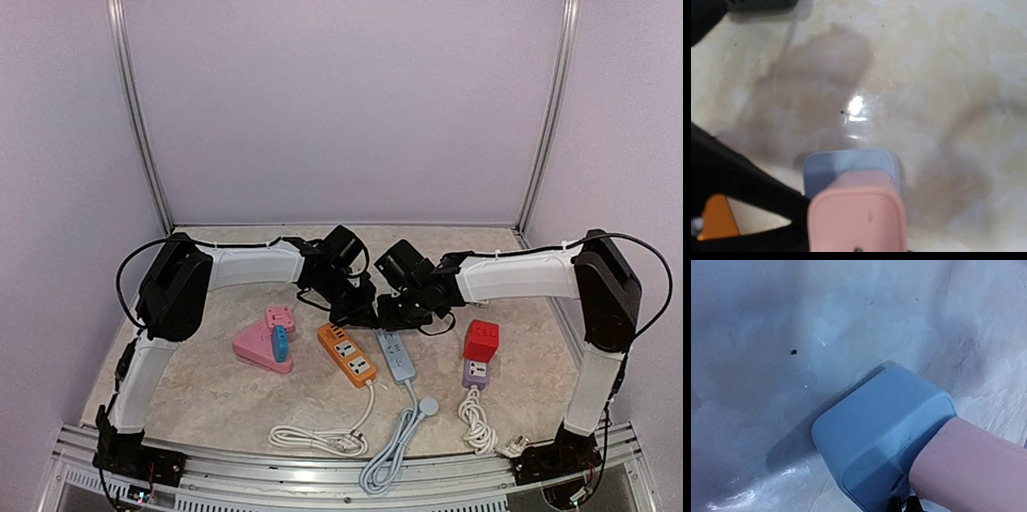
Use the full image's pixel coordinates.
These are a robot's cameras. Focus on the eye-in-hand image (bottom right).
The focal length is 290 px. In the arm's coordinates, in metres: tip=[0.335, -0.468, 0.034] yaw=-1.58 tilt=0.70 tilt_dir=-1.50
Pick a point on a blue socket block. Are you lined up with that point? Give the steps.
Blue socket block: at (872, 432)
Going straight down, the gripper lands at: (854, 464)
Gap right in the image ~ -0.006 m, after correcting for the viewing angle (in raw pixels, the point is right of the landing spot)
Gap up in the image ~ 0.034 m
Image right, in the arm's axes = (cos(yaw), sin(yaw)) = (cos(-1.58), sin(-1.58)) = (-0.009, -1.000)
Image up, in the arm's axes = (-sin(yaw), cos(yaw)) = (1.000, -0.009)
Move = gap right * image right + gap up * image up = -0.006 * (-0.009, -1.000) + 0.034 * (1.000, -0.009) = (0.034, 0.006) m
New position = tip + move = (0.335, -0.468) + (0.034, 0.006) = (0.369, -0.462) m
Length of the move = sqrt(0.034**2 + 0.006**2) = 0.035 m
Lined up (within 0.02 m)? 0.035 >= 0.02, so no
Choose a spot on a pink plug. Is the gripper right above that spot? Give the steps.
Pink plug: at (993, 486)
Going straight down, the gripper lands at: (854, 464)
Gap right in the image ~ 0.007 m
Gap up in the image ~ 0.027 m, after correcting for the viewing angle (in raw pixels, the point is below the landing spot)
Image right, in the arm's axes = (cos(yaw), sin(yaw)) = (cos(-1.58), sin(-1.58)) = (-0.009, -1.000)
Image up, in the arm's axes = (-sin(yaw), cos(yaw)) = (1.000, -0.009)
Move = gap right * image right + gap up * image up = 0.007 * (-0.009, -1.000) + 0.027 * (1.000, -0.009) = (0.027, -0.007) m
New position = tip + move = (0.335, -0.468) + (0.027, -0.007) = (0.362, -0.475) m
Length of the move = sqrt(0.027**2 + (-0.007)**2) = 0.028 m
Lined up (within 0.02 m)? 0.028 >= 0.02, so no
